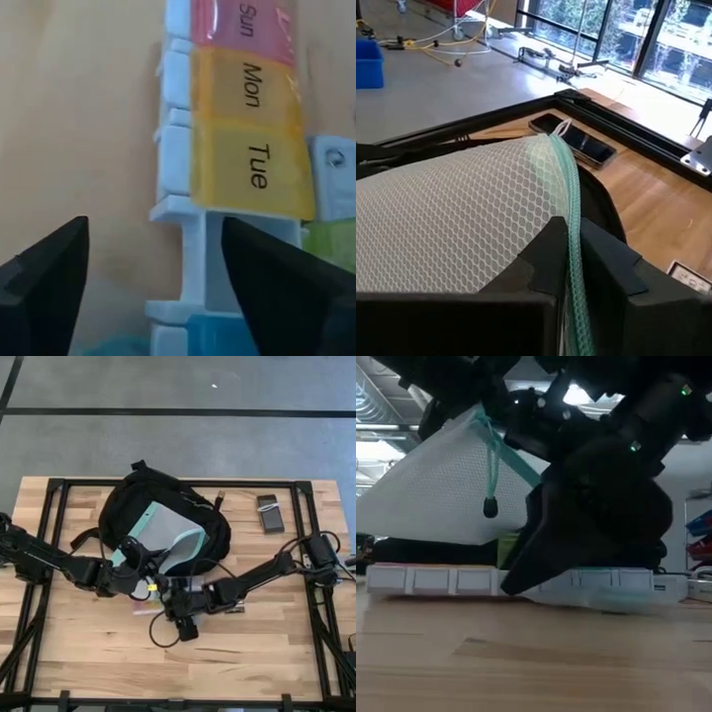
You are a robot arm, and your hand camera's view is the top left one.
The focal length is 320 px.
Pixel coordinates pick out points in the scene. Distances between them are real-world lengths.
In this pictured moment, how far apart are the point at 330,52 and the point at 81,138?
5.34 inches

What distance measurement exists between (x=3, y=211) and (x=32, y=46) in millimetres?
75

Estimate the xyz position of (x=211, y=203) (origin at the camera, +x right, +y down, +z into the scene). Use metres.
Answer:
(0.009, 0.007, 0.098)

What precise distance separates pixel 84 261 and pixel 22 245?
3.0cm

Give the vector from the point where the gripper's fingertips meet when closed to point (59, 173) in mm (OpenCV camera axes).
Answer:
(-38, -20, 9)

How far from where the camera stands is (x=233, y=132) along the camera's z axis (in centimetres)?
10.8

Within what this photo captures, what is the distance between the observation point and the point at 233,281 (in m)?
0.100

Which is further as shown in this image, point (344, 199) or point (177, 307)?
point (344, 199)

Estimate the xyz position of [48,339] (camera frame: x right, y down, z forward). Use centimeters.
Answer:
(-2.7, 3.4, 6.3)

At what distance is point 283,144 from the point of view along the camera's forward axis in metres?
0.114

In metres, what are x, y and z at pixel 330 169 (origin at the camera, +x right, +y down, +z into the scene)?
(0.058, -0.003, 0.135)

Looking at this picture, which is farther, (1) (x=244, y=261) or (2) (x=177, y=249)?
(2) (x=177, y=249)

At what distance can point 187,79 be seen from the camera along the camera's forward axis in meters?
0.112

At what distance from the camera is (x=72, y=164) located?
0.396ft

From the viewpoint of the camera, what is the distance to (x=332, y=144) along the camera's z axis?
14.1cm

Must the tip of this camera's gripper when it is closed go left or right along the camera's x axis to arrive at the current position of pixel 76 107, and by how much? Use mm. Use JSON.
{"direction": "left", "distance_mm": 35}

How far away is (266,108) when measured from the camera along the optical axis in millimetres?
116

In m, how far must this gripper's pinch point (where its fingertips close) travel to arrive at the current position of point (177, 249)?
0.016

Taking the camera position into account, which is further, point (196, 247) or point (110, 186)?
point (110, 186)

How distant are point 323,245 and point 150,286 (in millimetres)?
60

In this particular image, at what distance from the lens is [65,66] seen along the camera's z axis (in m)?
0.134

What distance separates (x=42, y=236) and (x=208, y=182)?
0.200 feet

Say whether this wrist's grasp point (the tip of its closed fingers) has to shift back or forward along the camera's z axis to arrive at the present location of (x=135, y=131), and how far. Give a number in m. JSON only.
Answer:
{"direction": "forward", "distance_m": 0.023}

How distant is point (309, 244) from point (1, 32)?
150 mm

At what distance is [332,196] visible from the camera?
0.429 ft
